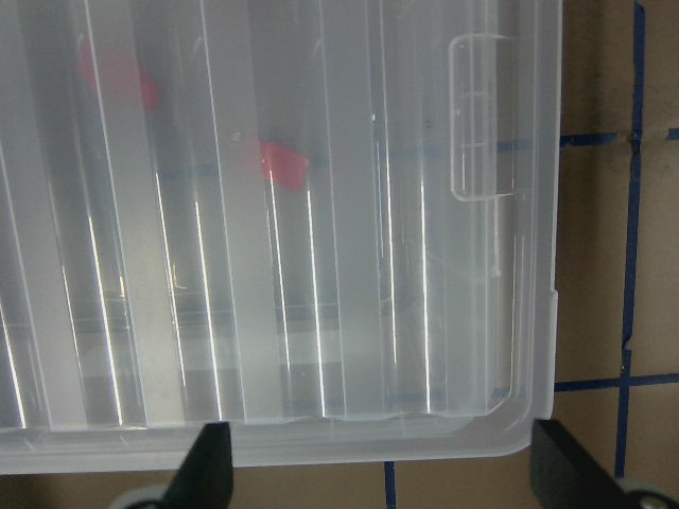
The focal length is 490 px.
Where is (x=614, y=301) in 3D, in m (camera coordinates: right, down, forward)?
(0.260, 0.049, 0.473)

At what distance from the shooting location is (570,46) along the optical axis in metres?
0.426

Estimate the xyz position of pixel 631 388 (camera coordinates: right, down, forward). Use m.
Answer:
(0.287, 0.138, 0.491)

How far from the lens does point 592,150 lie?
44.4 cm

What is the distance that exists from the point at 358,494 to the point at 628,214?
38.5 centimetres

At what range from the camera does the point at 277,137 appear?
1.166ft

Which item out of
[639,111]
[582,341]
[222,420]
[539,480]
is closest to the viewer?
[539,480]

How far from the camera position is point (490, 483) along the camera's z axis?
0.508m

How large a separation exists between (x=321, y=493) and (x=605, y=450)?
0.297m

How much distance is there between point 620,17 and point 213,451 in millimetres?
474

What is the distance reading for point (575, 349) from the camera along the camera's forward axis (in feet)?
1.584

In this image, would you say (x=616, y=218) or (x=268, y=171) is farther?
(x=616, y=218)

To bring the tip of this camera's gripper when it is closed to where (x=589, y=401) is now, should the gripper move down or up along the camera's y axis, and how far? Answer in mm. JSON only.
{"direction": "down", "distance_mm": 92}

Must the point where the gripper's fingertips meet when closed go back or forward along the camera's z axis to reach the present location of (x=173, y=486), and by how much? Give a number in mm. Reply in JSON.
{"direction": "back", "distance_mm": 48}

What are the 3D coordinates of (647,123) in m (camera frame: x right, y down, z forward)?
(0.271, -0.115, 0.439)

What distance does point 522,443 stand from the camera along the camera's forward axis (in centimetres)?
30.3

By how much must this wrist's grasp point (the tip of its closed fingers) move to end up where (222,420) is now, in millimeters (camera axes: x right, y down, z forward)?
(-108, 73, 226)

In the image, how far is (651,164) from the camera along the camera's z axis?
0.447 m

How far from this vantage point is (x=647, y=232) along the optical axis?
1.507 ft

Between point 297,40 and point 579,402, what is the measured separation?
0.431m

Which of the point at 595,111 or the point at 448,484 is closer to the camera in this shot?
the point at 595,111

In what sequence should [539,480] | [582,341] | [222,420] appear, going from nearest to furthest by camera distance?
[539,480]
[222,420]
[582,341]

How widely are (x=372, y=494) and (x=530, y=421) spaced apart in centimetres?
26.6

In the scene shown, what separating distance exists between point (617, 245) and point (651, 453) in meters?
0.228

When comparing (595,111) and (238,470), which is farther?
(238,470)

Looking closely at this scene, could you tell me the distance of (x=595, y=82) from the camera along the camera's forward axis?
17.02 inches

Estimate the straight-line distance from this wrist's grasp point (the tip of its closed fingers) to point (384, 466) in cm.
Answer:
38.4
